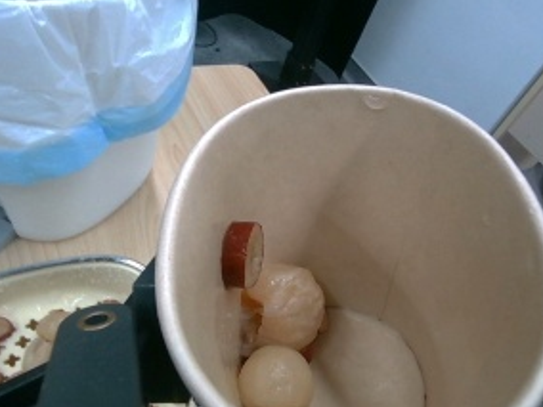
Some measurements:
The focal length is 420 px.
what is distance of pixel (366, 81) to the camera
approx. 180.1 cm
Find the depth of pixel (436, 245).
approx. 10.9 cm
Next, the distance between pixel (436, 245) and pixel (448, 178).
approx. 2.2 cm
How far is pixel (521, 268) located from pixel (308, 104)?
approx. 5.9 cm
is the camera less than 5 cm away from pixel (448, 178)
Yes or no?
no
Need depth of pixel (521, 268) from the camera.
approx. 7.7 cm
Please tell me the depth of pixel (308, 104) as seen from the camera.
approx. 10.1 cm
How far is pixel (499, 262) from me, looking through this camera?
approx. 8.3 cm
